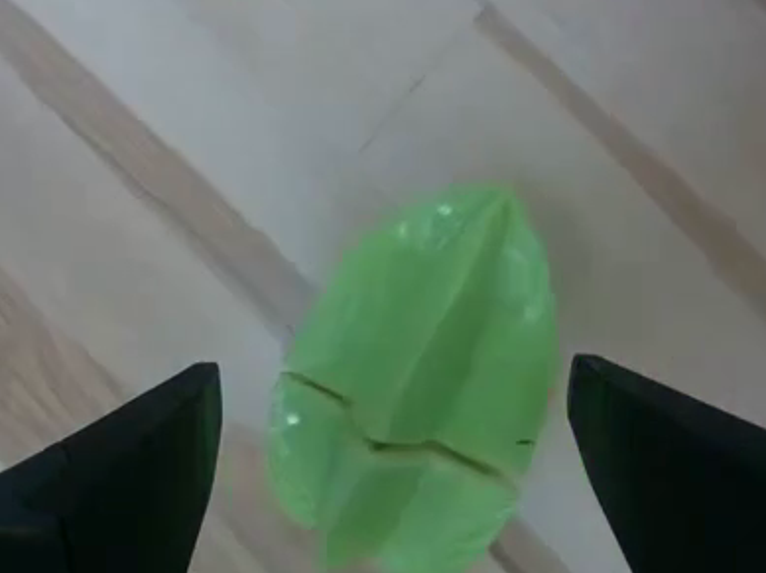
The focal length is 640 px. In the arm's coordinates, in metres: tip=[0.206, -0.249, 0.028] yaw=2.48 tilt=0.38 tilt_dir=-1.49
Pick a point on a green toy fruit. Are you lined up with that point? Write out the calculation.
Green toy fruit: pixel (416, 379)
Spot straight below the gripper: (394, 384)
Offset right in the image ~ 0.004 m
Offset up in the image ~ 0.002 m
Image right, in the arm's axes = (cos(yaw), sin(yaw)) = (cos(2.48), sin(2.48)) = (-0.789, 0.614)
Image up, in the arm's axes = (-sin(yaw), cos(yaw)) = (-0.614, -0.789)
Move = offset right * image right + offset up * image up = 0.004 * (-0.789, 0.614) + 0.002 * (-0.614, -0.789) = (-0.004, 0.001) m
Goal = tip + move = (0.206, -0.249) + (-0.004, 0.001) = (0.202, -0.248) m
Distance to move = sqrt((-0.004)**2 + 0.001**2) = 0.004 m
Lined up (within 0.02 m)? 0.004 < 0.02, so yes
